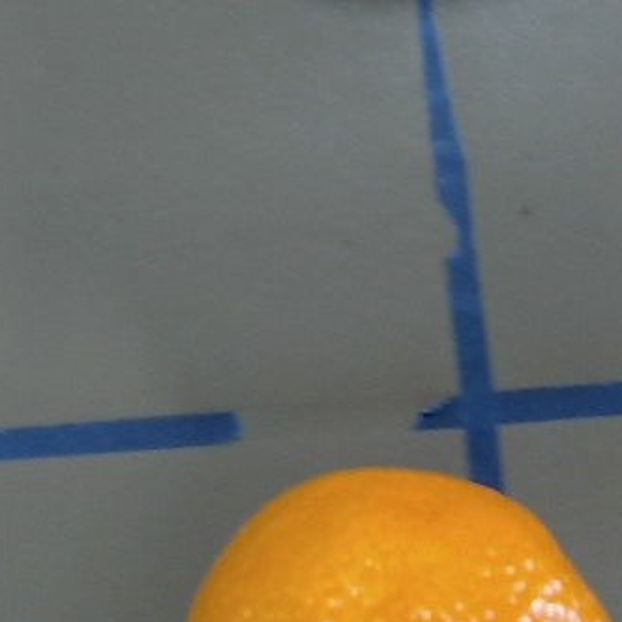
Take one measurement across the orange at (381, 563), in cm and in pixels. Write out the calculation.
Real size: about 6.6 cm
Opposite edges: (216, 563), (570, 563)
Size in the image = 570 - 216 = 354 px
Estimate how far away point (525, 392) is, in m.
0.260
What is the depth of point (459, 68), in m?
0.274
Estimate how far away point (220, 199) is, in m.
0.276
